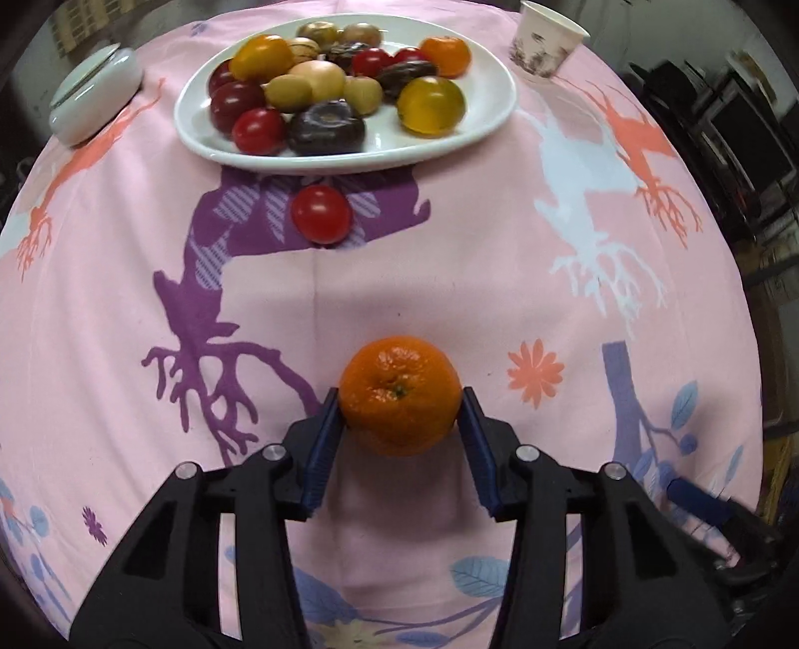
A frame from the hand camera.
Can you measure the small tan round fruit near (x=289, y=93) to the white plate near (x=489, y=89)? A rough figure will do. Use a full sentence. The distance from the small tan round fruit near (x=289, y=93) to the white plate near (x=489, y=89) is 15cm.
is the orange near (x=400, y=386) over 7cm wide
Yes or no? No.
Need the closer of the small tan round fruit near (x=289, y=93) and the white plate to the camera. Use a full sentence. When the small tan round fruit near (x=289, y=93) and the white plate are compared by distance to the camera, the closer is the small tan round fruit.
